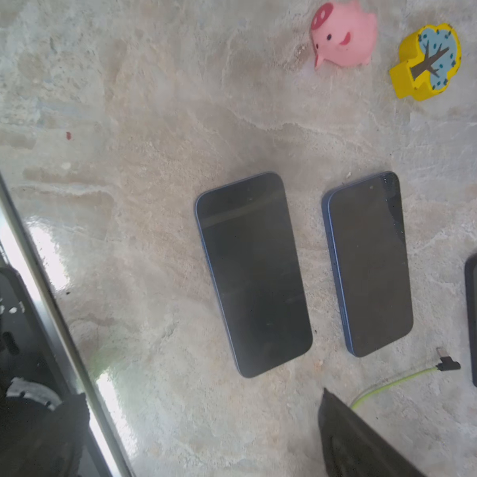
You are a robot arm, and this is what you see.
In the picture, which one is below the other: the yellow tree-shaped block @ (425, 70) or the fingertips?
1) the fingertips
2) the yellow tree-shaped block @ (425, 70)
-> 1) the fingertips
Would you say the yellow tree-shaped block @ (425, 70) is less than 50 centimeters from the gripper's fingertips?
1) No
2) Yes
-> 2) Yes
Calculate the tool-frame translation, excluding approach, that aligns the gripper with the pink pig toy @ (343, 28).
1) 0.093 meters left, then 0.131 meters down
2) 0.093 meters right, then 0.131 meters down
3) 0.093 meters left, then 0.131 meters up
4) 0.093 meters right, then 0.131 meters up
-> 4) 0.093 meters right, then 0.131 meters up
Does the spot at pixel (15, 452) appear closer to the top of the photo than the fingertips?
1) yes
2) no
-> 2) no
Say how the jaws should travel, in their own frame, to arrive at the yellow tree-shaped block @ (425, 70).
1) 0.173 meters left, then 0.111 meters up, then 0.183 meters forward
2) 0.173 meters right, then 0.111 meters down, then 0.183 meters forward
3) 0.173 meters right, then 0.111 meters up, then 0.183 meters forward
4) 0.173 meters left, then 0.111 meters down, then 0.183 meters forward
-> 3) 0.173 meters right, then 0.111 meters up, then 0.183 meters forward
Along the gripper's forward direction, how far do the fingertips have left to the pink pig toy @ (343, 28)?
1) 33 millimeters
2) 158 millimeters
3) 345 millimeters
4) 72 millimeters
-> 2) 158 millimeters
